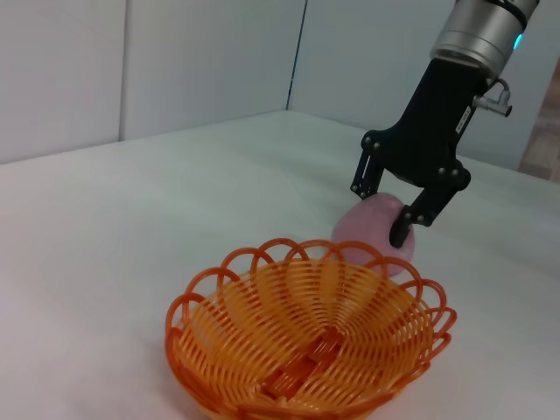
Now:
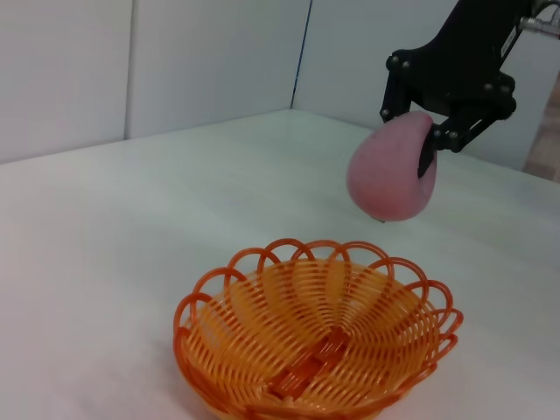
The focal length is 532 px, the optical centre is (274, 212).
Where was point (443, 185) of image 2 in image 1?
hidden
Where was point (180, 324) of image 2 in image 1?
[172, 324]
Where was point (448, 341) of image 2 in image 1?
[441, 340]
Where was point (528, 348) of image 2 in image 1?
[524, 347]
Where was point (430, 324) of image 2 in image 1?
[424, 323]
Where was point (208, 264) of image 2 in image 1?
[202, 264]
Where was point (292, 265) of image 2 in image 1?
[286, 265]
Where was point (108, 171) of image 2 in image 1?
[102, 171]
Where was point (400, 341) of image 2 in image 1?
[394, 341]
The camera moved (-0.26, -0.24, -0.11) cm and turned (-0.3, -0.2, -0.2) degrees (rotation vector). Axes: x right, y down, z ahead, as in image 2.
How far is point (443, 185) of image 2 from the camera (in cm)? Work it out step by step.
Same point in image 1: hidden, so can't triangulate
Estimated depth: about 65.9 cm
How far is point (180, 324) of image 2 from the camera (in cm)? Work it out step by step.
Same point in image 1: (172, 324)
Lens distortion: small
With the camera's turn undone = (172, 324) rotated by (0.3, 0.2, 0.2) degrees = (174, 321)
Disparity in x = 174 - 180 = -6 px, too small to triangulate
Estimated depth: about 30.5 cm
